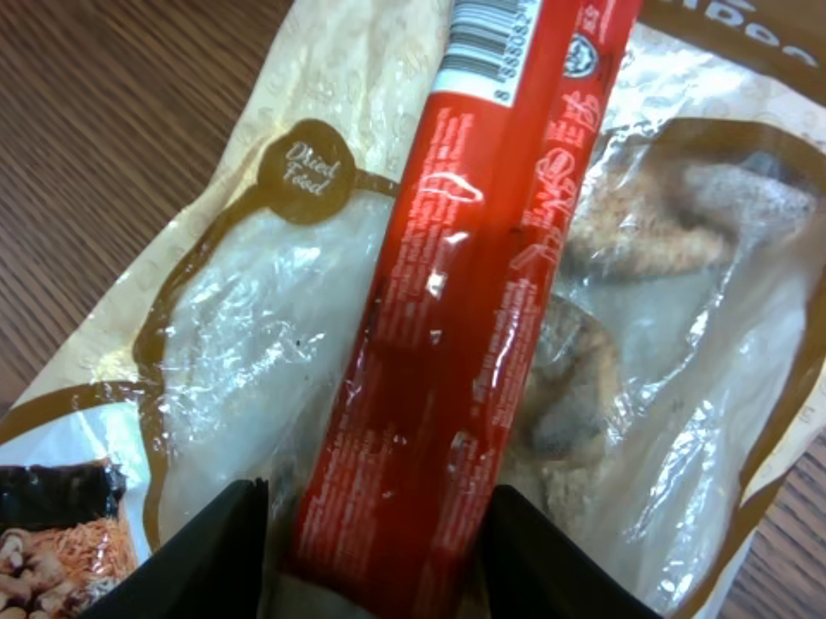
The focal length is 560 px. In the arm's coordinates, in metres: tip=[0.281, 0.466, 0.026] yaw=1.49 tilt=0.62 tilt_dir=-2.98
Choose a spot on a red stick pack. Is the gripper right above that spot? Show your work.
Red stick pack: pixel (394, 499)
Going straight down, the gripper lands at: (376, 512)
Offset right in the picture ≈ 0.005 m
Offset up in the picture ≈ 0.003 m
Picture right, in the arm's axes = (cos(yaw), sin(yaw)) = (cos(1.49), sin(1.49)) = (0.081, 0.997)
Picture up, in the arm's axes = (-sin(yaw), cos(yaw)) = (-0.997, 0.081)
Move = offset right × picture right + offset up × picture up = 0.005 × (0.081, 0.997) + 0.003 × (-0.997, 0.081) = (-0.003, 0.005) m
Goal = tip + move = (0.281, 0.466) + (-0.003, 0.005) = (0.278, 0.471) m
Length of the move = √((-0.003)² + 0.005²) = 0.006 m
Lined up (within 0.02 m)? 0.006 < 0.02, so yes
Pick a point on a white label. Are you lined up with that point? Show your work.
White label: pixel (491, 26)
Going straight down, the gripper lands at: (376, 512)
Offset right in the picture ≈ 0.021 m
Offset up in the picture ≈ 0.085 m
Picture right, in the arm's axes = (cos(yaw), sin(yaw)) = (cos(1.49), sin(1.49)) = (0.081, 0.997)
Picture up, in the arm's axes = (-sin(yaw), cos(yaw)) = (-0.997, 0.081)
Move = offset right × picture right + offset up × picture up = 0.021 × (0.081, 0.997) + 0.085 × (-0.997, 0.081) = (-0.083, 0.028) m
Goal = tip + move = (0.281, 0.466) + (-0.083, 0.028) = (0.198, 0.494) m
Length of the move = √((-0.083)² + 0.028²) = 0.088 m
Lined up (within 0.02 m)? 0.088 ≥ 0.02, so no
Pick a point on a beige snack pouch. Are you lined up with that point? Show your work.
Beige snack pouch: pixel (747, 258)
Going straight down, the gripper lands at: (376, 512)
Offset right in the picture ≈ 0.066 m
Offset up in the picture ≈ 0.043 m
Picture right, in the arm's axes = (cos(yaw), sin(yaw)) = (cos(1.49), sin(1.49)) = (0.081, 0.997)
Picture up, in the arm's axes = (-sin(yaw), cos(yaw)) = (-0.997, 0.081)
Move = offset right × picture right + offset up × picture up = 0.066 × (0.081, 0.997) + 0.043 × (-0.997, 0.081) = (-0.038, 0.069) m
Goal = tip + move = (0.281, 0.466) + (-0.038, 0.069) = (0.243, 0.535) m
Length of the move = √((-0.038)² + 0.069²) = 0.079 m
Lined up (within 0.02 m)? 0.079 ≥ 0.02, so no
